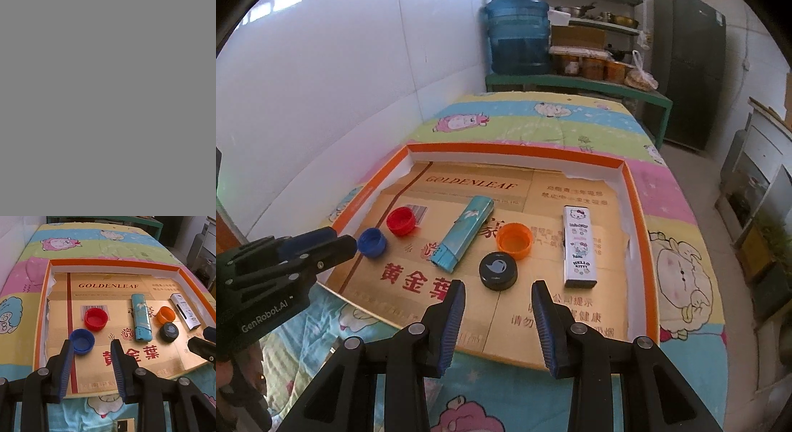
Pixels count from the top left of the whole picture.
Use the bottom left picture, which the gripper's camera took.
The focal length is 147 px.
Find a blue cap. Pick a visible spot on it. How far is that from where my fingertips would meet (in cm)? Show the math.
Where the fingertips would meet: pixel (92, 343), depth ≈ 13.1 cm
Blue cap: pixel (81, 341), depth ≈ 17.2 cm
Forward = object depth - fingertip depth = 17.2 - 13.1 = 4.1 cm
Right of the fingertips ≈ -1.3 cm
Down from the fingertips ≈ 0.8 cm
Distance = sqrt(forward^2 + right^2 + down^2) = sqrt(4.1^2 + (-1.3)^2 + 0.8^2) = 4.4 cm
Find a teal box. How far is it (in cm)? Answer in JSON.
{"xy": [140, 320], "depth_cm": 19.7}
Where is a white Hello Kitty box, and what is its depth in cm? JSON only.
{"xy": [185, 311], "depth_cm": 22.2}
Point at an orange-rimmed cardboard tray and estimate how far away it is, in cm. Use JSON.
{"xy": [42, 306], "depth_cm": 18.4}
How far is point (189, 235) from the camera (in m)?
1.681
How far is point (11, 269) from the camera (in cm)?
30.2
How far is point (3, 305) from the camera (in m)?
0.210
